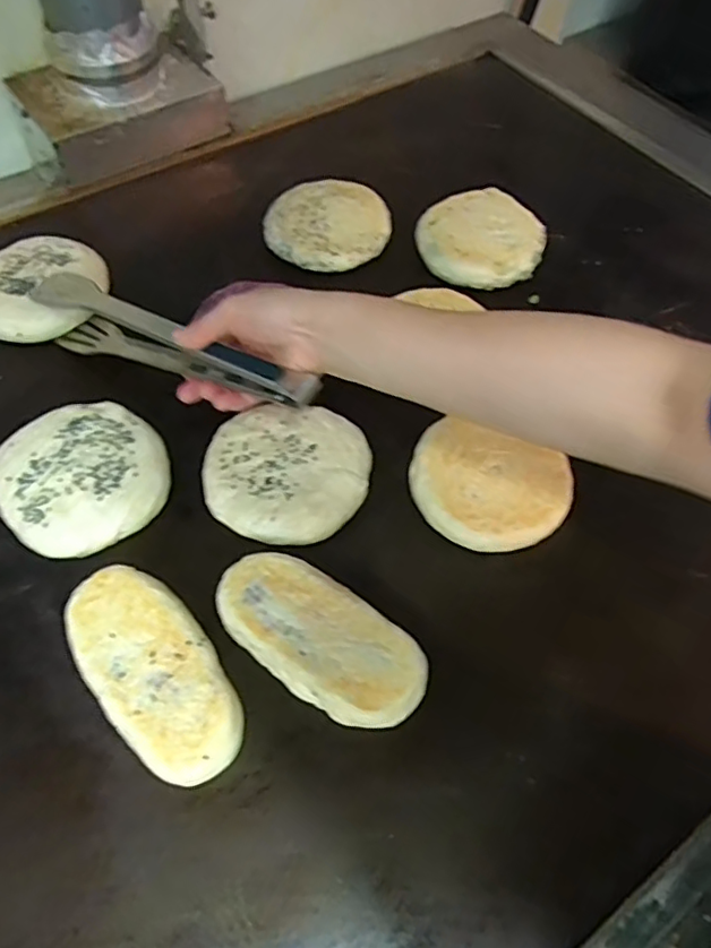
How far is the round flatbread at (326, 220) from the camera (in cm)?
64.1
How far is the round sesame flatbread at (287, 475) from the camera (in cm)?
48.5
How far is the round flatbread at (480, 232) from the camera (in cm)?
63.0
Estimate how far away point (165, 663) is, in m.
0.394
